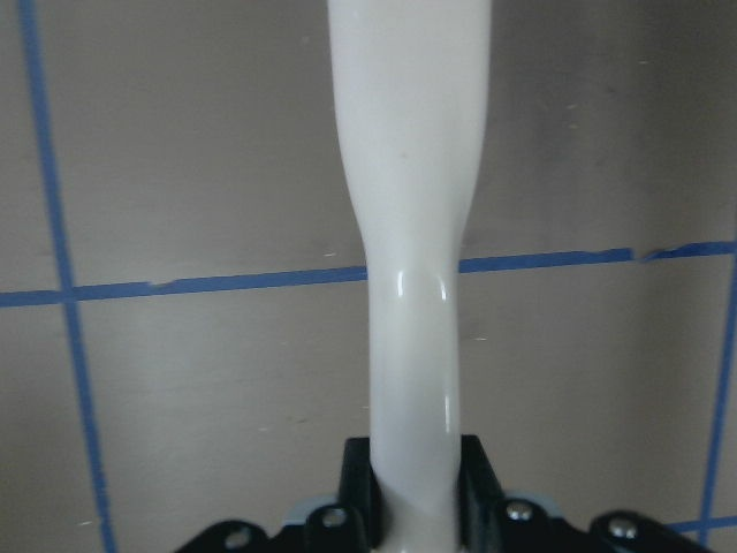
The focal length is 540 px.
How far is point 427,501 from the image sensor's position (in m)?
0.133

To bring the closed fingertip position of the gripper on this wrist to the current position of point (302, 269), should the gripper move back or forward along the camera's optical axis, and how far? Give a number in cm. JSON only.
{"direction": "forward", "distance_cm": 21.1}

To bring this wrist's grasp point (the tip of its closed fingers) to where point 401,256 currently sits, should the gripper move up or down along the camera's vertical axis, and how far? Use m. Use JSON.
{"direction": "up", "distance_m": 0.063}

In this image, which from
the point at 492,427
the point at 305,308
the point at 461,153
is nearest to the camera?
the point at 461,153

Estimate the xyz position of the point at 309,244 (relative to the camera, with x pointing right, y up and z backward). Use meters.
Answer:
(-0.042, 0.023, -0.368)

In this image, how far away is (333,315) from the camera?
381 millimetres

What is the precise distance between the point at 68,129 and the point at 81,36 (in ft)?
0.187

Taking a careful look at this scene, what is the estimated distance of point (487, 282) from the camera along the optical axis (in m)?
0.385

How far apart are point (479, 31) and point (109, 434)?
37.8 cm

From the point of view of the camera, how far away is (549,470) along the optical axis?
16.83 inches

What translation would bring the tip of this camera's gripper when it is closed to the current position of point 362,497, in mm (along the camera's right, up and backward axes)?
(-14, 7, 35)

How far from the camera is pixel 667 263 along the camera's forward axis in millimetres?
394

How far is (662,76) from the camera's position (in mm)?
361

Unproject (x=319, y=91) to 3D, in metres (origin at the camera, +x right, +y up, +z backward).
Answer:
(-0.033, 0.121, -0.345)

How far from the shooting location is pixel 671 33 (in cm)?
35.5

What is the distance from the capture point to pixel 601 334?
1.322 feet

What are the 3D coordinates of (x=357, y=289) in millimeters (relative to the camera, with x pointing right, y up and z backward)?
(-9, -8, -378)

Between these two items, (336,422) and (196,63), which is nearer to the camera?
(196,63)

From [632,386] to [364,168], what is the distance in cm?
36.6

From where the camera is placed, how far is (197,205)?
35.5cm

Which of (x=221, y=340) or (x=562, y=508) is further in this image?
(x=562, y=508)

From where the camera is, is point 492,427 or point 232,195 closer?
point 232,195

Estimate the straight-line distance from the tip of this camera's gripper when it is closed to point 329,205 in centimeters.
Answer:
23.2

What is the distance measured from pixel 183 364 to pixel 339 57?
300 mm

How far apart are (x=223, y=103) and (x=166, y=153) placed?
5.0cm

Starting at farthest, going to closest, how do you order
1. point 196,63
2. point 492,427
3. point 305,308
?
point 492,427 → point 305,308 → point 196,63

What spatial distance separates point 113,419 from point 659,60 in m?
0.455
